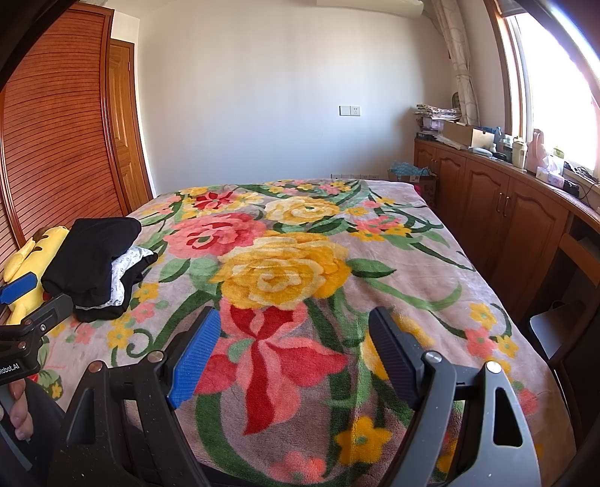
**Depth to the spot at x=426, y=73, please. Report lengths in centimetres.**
129.5

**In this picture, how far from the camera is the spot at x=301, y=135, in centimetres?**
174.2

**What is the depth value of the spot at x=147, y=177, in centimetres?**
182.4

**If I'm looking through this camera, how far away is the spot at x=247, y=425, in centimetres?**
25.2

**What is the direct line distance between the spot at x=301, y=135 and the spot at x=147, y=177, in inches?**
58.8

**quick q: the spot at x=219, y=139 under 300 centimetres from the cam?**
Yes

